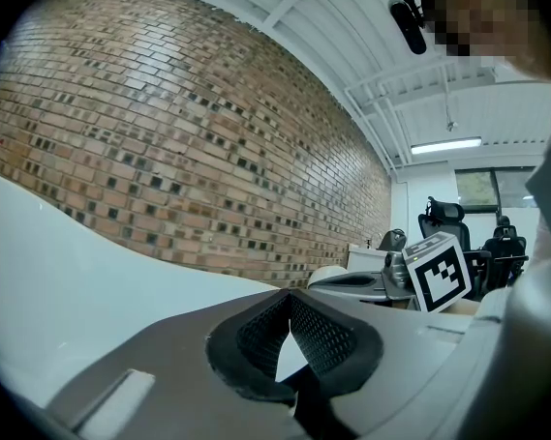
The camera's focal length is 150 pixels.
Q1. quick q: the spot at (317, 140) farther from cam than the spot at (268, 282)?
A1. yep

Q2. Is the camera more than 20 centimetres away from the spot at (310, 309)?
A2. nope

Q3. the depth at the spot at (216, 215) (cm)?
A3. approximately 68.0 centimetres

Q4. Tell me if the spot at (366, 136) is farther away than the spot at (352, 164).
A4. yep

Q5. Quick check: how far is the spot at (352, 164) from the spot at (216, 215) (cm)?
A5. approximately 153.2 centimetres

Q6. How far into the scene is the spot at (248, 325), counting from the camera (cm)?
A6. approximately 6.6 centimetres

